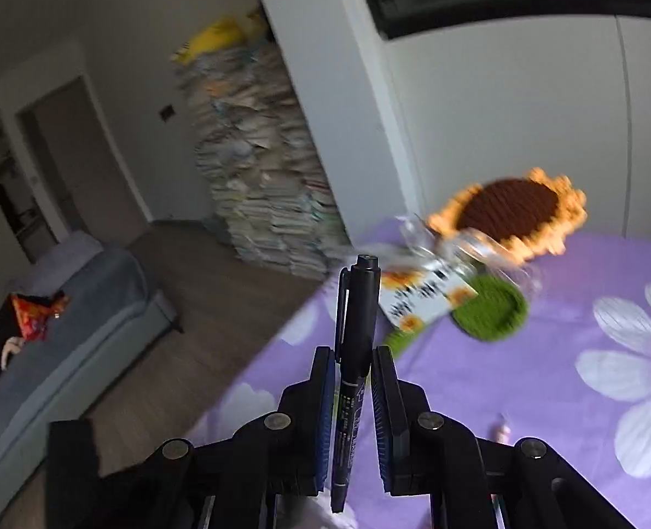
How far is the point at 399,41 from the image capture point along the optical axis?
0.616 metres

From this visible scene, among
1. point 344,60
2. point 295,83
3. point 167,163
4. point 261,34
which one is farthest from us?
point 167,163

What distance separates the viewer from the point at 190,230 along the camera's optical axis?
272.5cm

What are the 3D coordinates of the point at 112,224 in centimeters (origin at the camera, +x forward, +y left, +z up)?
(325.6, 241.5, 45.9)

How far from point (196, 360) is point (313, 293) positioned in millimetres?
566

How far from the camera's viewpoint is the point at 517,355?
272mm

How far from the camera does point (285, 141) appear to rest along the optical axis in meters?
1.082

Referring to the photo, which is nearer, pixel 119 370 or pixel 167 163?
pixel 119 370

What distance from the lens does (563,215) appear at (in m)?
0.320

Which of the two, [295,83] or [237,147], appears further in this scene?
[237,147]

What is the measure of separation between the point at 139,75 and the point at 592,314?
2844 millimetres

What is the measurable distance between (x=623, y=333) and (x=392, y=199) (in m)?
0.664

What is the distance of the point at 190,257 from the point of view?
2.230 meters

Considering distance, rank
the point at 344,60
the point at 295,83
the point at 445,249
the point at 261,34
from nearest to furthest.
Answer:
the point at 445,249
the point at 344,60
the point at 295,83
the point at 261,34

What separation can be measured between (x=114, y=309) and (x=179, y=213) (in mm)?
1818

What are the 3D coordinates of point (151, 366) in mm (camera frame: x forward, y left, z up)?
(1335, 797, -452)

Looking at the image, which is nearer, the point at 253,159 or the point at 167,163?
the point at 253,159

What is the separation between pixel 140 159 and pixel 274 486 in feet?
11.356

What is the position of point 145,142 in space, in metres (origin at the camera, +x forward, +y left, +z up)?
(2.543, 1.611, 1.071)

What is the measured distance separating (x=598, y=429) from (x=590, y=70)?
0.603 m

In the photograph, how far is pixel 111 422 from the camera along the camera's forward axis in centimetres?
110.3

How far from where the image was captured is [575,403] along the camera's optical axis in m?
0.207

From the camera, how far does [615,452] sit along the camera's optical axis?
155 mm
